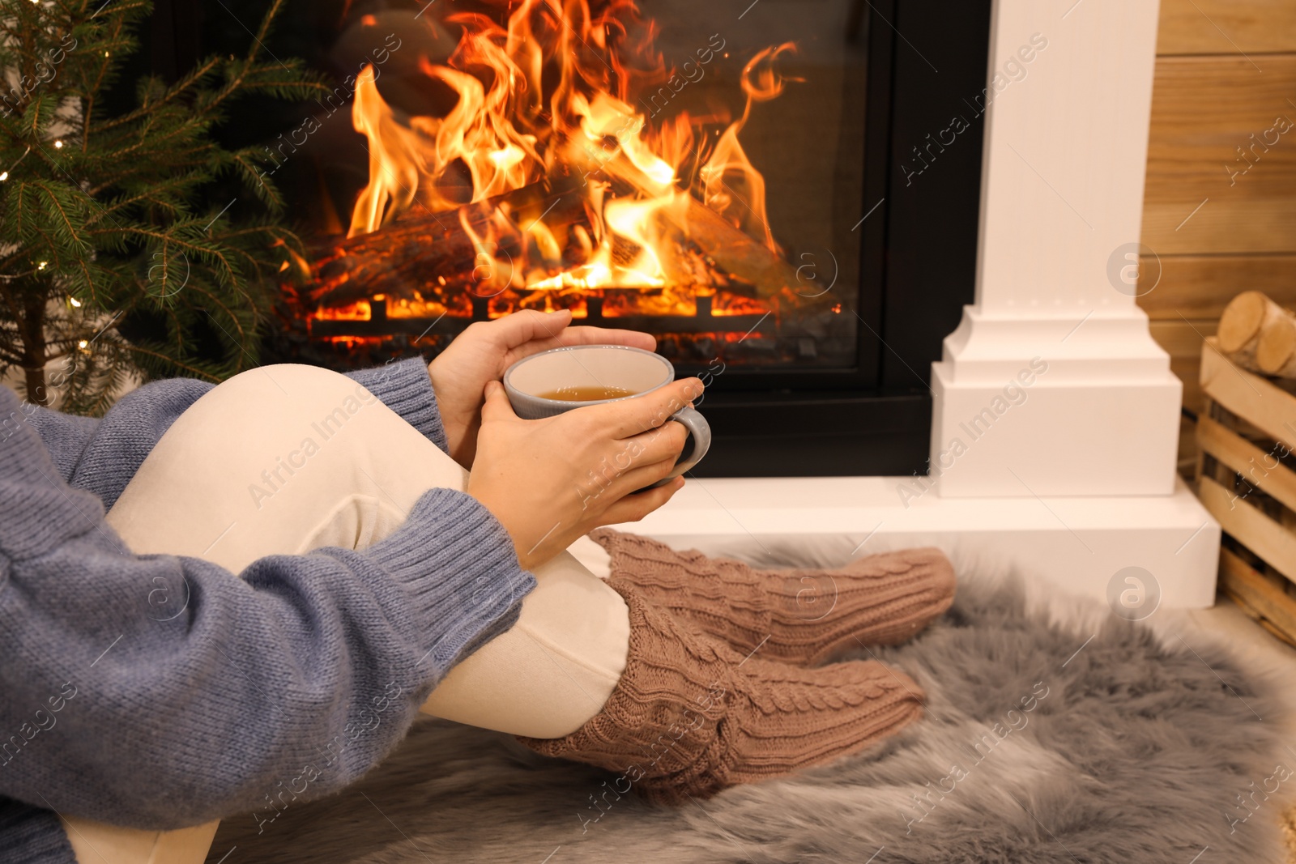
Say the depth of the white fireplace base at (x=965, y=529).
(A) 1.29 metres (B) 3.08 metres (C) 2.00 metres
Answer: A
I'm checking: the ceramic mug at (x=600, y=376) further than 2 metres from the camera?
(A) No (B) Yes
Answer: A
Which is the more faraway one, pixel (x=1221, y=126) or the sweater cuff at (x=455, y=576)?
(A) pixel (x=1221, y=126) (B) the sweater cuff at (x=455, y=576)
Answer: A
Please tell me whether the beige knitted sock at (x=725, y=712) or pixel (x=803, y=119) is farther from the camera.
(A) pixel (x=803, y=119) (B) the beige knitted sock at (x=725, y=712)
Answer: A
I'd like the distance from the camera to pixel (x=915, y=154).
(A) 2.80 metres (B) 1.31 metres
Answer: B
What distance is pixel (x=903, y=278) from the camera at?
(A) 1.35 metres (B) 0.55 metres (C) 0.86 metres
Answer: A
